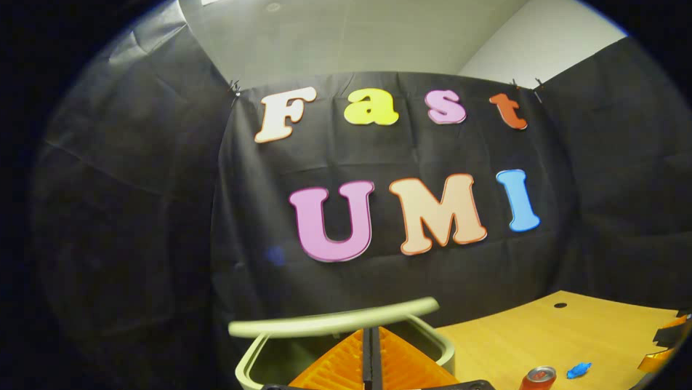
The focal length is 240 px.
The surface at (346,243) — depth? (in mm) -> 729 millimeters
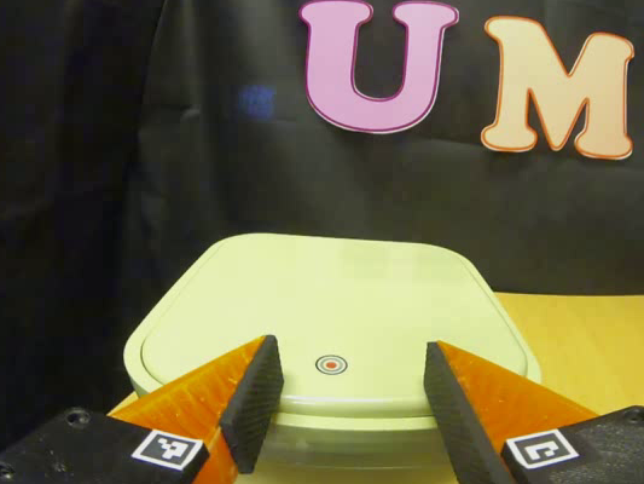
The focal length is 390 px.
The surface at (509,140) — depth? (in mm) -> 614 millimeters
